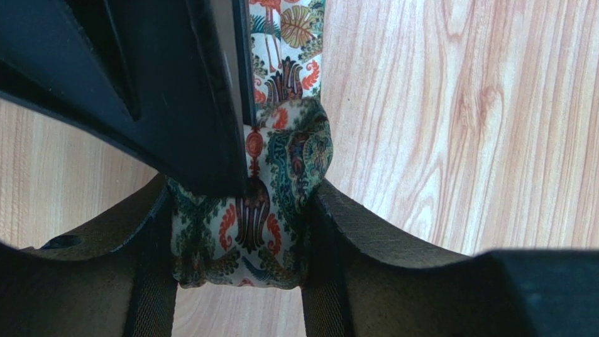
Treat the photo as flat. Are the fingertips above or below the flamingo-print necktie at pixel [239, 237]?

above

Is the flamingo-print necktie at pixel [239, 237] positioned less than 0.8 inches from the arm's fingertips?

nope

